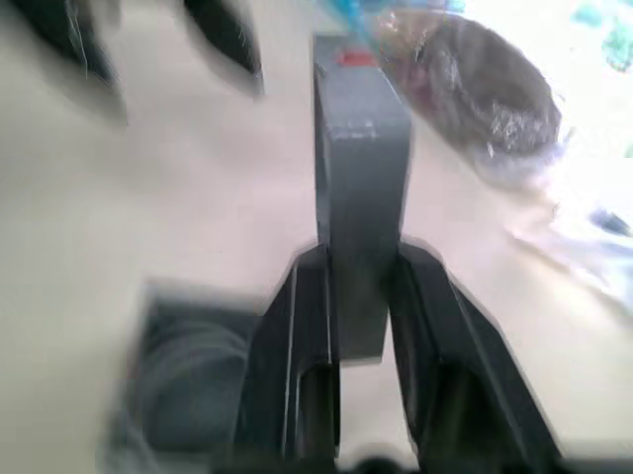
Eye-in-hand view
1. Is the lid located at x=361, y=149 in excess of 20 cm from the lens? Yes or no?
no
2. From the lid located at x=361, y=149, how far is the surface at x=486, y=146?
38.4 cm
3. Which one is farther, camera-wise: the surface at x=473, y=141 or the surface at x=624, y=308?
the surface at x=473, y=141
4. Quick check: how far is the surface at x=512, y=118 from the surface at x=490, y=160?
4.6 cm
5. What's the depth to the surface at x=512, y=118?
39.2 cm
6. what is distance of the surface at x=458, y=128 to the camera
41.2 cm
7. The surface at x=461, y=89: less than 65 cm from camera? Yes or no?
yes
